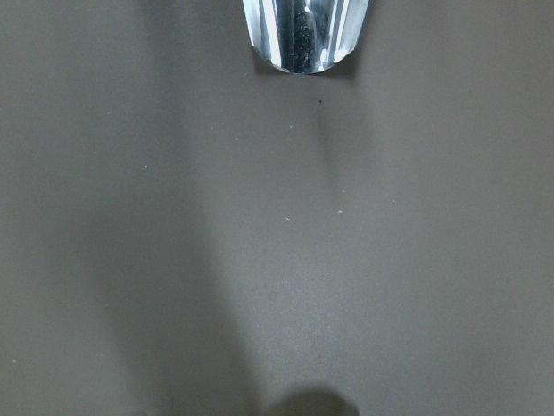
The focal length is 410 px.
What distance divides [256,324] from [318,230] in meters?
0.086

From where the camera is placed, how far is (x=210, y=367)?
0.318 meters

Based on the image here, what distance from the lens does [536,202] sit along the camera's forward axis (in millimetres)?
305

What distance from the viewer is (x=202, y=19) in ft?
0.935

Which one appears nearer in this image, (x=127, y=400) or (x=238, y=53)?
(x=238, y=53)

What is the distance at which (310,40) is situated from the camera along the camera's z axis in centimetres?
27.3

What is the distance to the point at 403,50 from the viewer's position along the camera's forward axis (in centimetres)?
28.9

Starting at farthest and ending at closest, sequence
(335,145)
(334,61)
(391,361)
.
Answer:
(391,361) > (335,145) > (334,61)

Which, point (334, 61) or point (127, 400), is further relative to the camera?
point (127, 400)

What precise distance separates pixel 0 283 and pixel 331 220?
251mm

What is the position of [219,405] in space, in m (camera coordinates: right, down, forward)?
(-0.044, 0.154, 0.322)

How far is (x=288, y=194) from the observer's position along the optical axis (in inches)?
11.86

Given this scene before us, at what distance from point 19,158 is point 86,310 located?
121 millimetres

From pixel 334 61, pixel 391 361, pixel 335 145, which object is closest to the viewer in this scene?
pixel 334 61

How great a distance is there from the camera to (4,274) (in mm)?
305

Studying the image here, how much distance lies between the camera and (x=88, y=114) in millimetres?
292

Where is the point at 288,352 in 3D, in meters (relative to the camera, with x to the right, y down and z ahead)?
(0.009, 0.111, 0.317)

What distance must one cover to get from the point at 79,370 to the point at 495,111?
0.364 m

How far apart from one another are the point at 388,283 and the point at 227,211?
132mm

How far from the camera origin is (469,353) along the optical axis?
1.048 feet

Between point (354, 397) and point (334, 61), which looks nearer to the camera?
point (334, 61)

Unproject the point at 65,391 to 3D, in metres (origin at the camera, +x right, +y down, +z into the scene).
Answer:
(-0.163, 0.142, 0.318)

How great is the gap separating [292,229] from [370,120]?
9.7 cm
